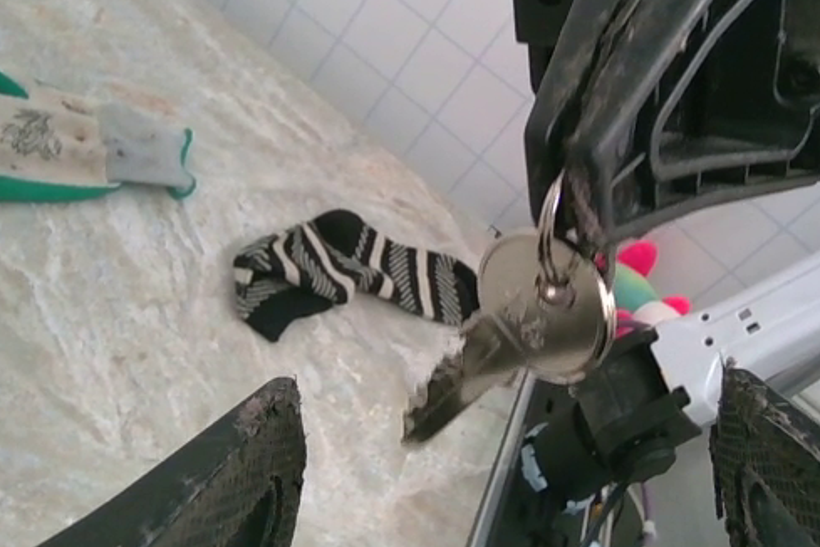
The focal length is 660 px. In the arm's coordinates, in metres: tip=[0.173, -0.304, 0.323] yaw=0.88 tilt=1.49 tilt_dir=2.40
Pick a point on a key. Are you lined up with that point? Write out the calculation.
Key: pixel (527, 322)
Where the gripper would land if lowered straight down: below the image
Gap right in the image ≈ -0.009 m
Gap up in the image ≈ -0.001 m
Image right, in the arm's axes = (cos(yaw), sin(yaw)) = (cos(0.88), sin(0.88)) = (0.637, 0.771)
Image up, in the arm's axes = (-sin(yaw), cos(yaw)) = (-0.771, 0.637)
Move = gap right * image right + gap up * image up = -0.009 * (0.637, 0.771) + (-0.001) * (-0.771, 0.637) = (-0.005, -0.008) m
Goal = tip + move = (0.173, -0.304) + (-0.005, -0.008) = (0.168, -0.312) m
Length of the move = sqrt((-0.005)^2 + (-0.008)^2) = 0.009 m
Lined up (within 0.02 m)? 0.009 < 0.02, so yes
